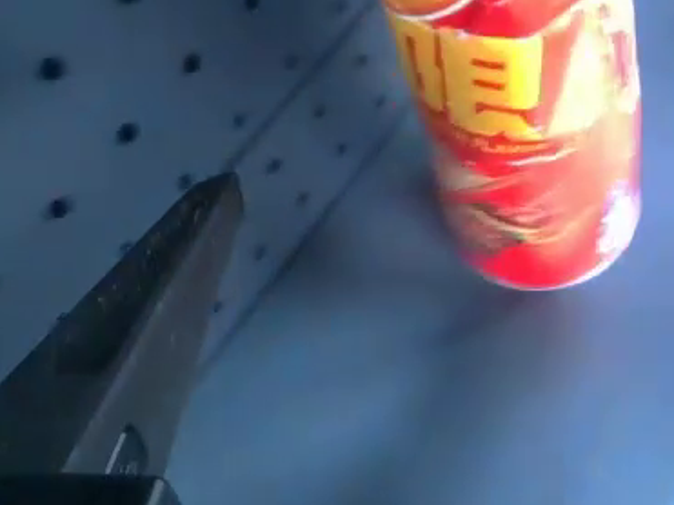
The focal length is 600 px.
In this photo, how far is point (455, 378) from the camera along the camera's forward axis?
0.199m

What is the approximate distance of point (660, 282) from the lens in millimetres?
190

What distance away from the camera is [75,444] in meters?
0.075

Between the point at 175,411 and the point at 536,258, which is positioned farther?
the point at 536,258

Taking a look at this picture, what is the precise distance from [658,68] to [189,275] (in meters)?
0.218

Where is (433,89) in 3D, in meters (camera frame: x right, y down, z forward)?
(0.022, -0.037, 0.134)

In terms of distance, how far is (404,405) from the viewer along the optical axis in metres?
0.201

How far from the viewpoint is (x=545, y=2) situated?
4.18 inches

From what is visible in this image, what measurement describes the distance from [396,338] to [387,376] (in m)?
0.014

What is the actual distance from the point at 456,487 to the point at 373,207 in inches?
4.20

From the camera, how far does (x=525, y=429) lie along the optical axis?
0.184 meters

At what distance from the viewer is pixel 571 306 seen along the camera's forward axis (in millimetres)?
195

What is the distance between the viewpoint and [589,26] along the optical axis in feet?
0.370

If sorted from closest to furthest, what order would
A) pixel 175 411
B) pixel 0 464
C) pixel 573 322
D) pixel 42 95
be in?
pixel 0 464
pixel 175 411
pixel 42 95
pixel 573 322

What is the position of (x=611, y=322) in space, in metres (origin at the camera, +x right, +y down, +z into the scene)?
(0.091, 0.024, 0.189)

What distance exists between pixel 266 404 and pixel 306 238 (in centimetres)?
6.4

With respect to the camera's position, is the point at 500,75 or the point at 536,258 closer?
the point at 500,75

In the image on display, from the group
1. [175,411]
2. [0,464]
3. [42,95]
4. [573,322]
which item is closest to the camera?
[0,464]

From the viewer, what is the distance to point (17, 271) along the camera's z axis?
16.3 cm

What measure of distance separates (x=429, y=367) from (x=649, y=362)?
72 millimetres

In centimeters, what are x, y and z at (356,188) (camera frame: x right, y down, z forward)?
(0.9, -2.6, 24.2)

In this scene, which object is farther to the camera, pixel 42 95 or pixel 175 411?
pixel 42 95
